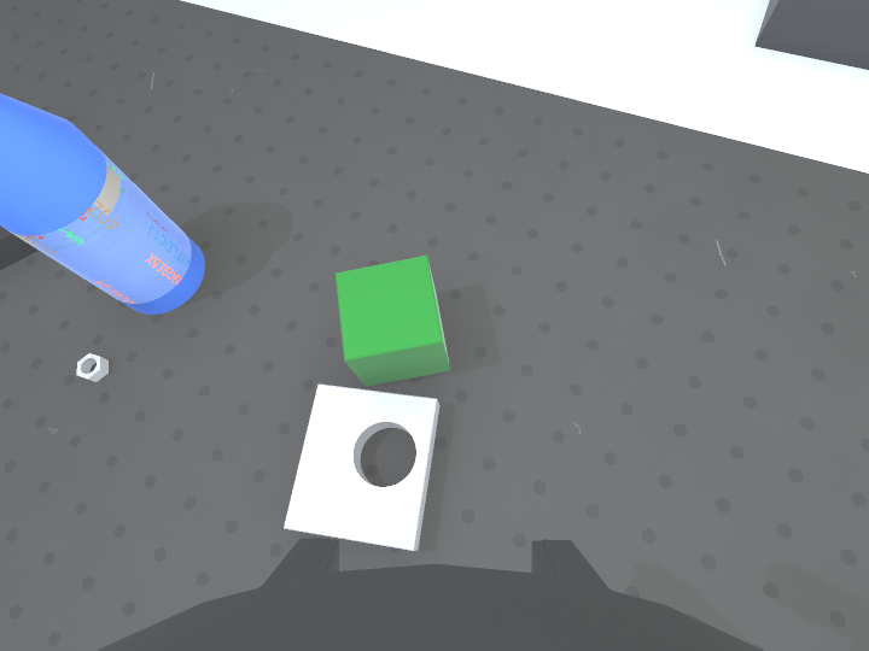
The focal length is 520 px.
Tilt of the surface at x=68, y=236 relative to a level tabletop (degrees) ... 90°
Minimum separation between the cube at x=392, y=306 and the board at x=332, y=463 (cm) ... 0.5 cm
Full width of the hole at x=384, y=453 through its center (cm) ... 2.9 cm
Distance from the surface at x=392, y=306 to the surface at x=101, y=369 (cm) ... 16.7 cm
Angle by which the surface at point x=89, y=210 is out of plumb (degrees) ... 1°
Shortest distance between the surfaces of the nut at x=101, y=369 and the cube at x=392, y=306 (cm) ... 13.8 cm
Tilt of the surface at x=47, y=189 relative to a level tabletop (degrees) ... 66°
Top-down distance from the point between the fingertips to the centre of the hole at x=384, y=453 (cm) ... 5.3 cm
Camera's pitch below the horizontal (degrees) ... 67°
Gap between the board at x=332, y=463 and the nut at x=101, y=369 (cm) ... 12.2 cm
